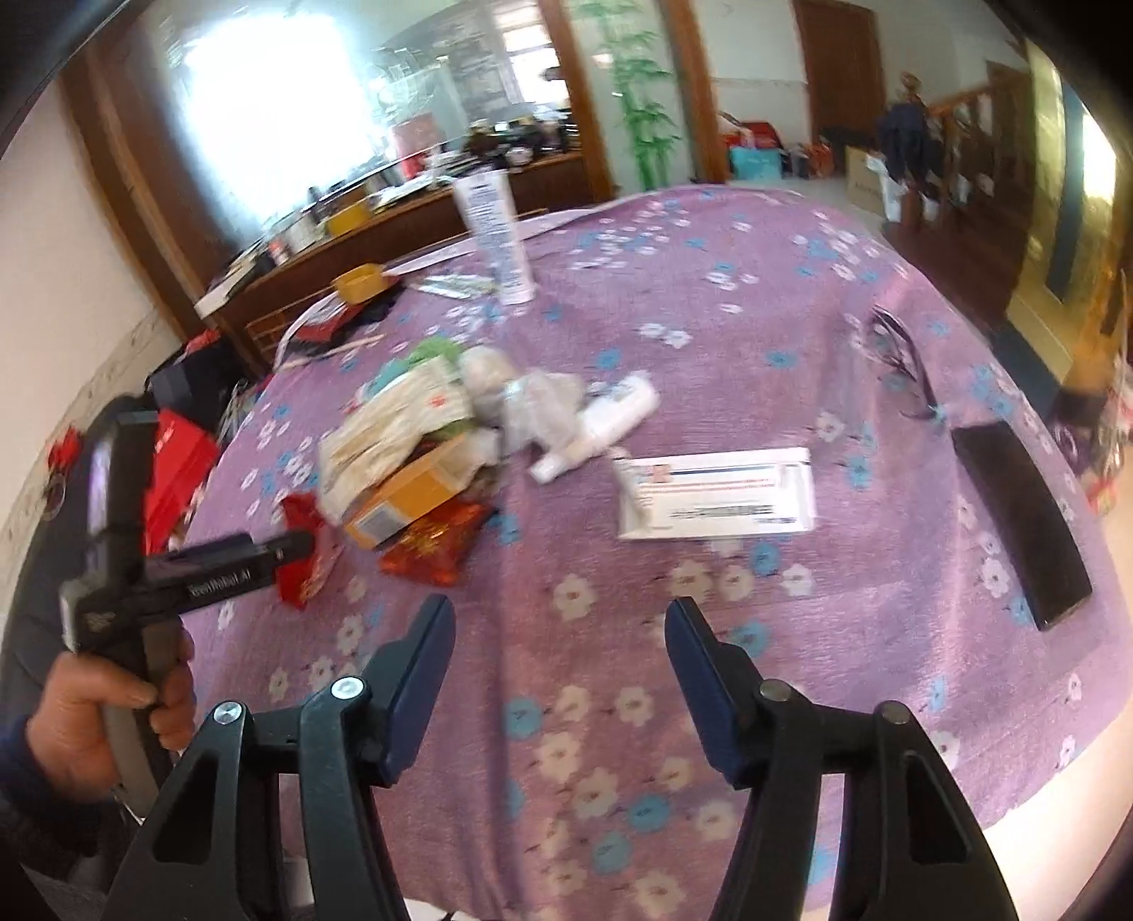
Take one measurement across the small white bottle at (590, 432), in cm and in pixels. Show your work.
True size ~ 10.2 cm
Edge pixels: (534, 477), (652, 384)
Size in the image = sqrt((652 - 534)**2 + (477 - 384)**2) = 150 px
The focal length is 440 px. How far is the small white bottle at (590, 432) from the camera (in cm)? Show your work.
Distance = focal length * true size / size in the image = 440 * 10.2 / 150 = 29.9 cm
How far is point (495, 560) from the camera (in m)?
0.261
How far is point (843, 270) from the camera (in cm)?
36.1
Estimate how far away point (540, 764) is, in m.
0.170
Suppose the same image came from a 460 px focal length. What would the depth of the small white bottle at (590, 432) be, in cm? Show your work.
Distance = focal length * true size / size in the image = 460 * 10.2 / 150 = 31.3 cm
